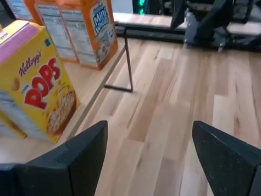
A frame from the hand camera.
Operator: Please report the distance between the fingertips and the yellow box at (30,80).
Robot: 0.136 metres
